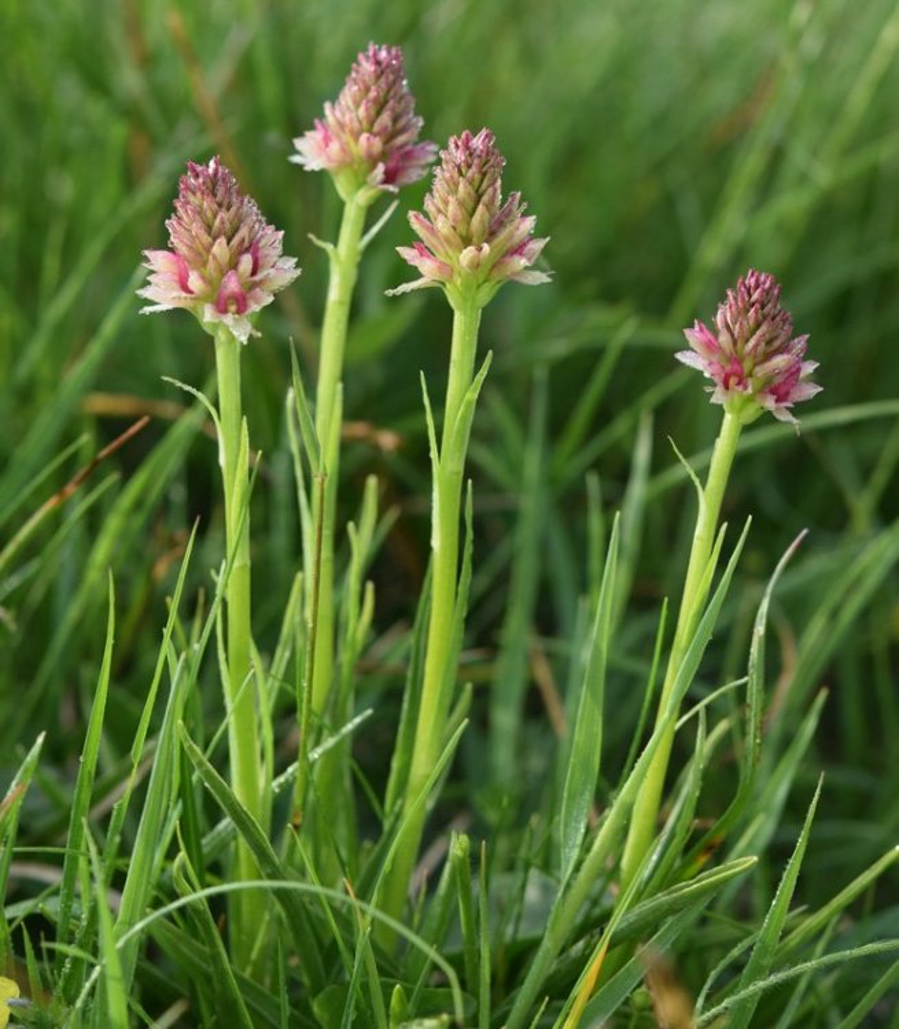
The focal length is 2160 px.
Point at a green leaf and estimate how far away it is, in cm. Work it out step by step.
Pixel: (85, 790)
Edges: (58, 974), (110, 574)
Apparent span = sqrt((110 - 58)**2 + (974 - 574)**2) = 403 px
Actual span ~ 5.9 cm
Distance = focal length * actual span / apparent span = 2160 * 5.9 / 403 = 31.6 cm
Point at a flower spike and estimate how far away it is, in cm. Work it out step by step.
Pixel: (217, 254)
Edges: (207, 163), (242, 342)
Apparent span = sqrt((242 - 207)**2 + (342 - 163)**2) = 182 px
Actual span ~ 2.6 cm
Distance = focal length * actual span / apparent span = 2160 * 2.6 / 182 = 30.9 cm
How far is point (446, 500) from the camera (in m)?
0.321
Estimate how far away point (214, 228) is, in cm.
30.5
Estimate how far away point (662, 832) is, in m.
0.349
